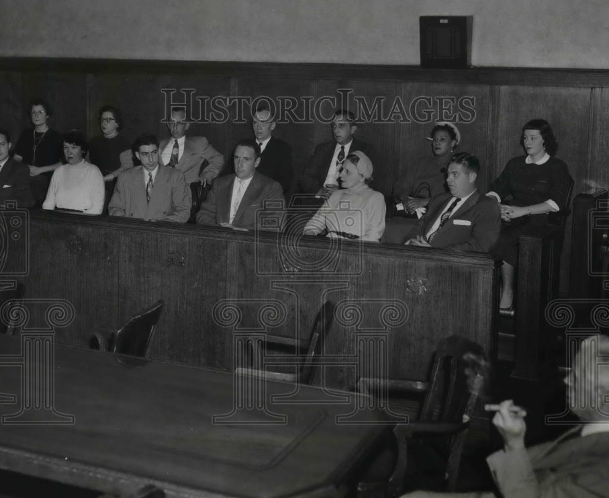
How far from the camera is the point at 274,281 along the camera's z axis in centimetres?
480

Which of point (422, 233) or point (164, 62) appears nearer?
point (422, 233)

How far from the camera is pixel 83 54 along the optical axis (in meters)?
8.85

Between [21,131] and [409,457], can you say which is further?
[21,131]

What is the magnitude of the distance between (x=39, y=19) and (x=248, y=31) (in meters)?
2.34

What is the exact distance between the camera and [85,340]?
5.29 metres

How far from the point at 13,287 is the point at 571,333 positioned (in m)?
3.34

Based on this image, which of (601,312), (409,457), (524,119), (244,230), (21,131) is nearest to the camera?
(409,457)

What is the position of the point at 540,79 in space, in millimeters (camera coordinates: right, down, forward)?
(1837, -1319, 7046)

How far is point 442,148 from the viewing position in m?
7.07

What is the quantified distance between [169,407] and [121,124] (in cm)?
534

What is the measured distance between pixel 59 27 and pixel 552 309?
19.2 ft

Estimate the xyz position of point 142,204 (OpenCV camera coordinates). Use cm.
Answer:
(-106, -29, 591)

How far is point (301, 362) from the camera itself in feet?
15.3

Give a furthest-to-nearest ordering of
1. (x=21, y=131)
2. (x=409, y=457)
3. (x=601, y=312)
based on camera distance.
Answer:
(x=21, y=131), (x=601, y=312), (x=409, y=457)

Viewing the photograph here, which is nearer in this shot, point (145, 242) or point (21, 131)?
point (145, 242)

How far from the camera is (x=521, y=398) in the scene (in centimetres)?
498

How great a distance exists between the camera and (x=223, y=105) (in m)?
8.28

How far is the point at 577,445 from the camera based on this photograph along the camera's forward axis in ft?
8.84

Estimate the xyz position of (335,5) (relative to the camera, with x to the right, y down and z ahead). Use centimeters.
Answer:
(26, -207, 769)

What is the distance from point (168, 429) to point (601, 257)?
12.5ft

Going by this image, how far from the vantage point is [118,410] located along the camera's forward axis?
10.3 ft

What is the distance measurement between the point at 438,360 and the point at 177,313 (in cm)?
196
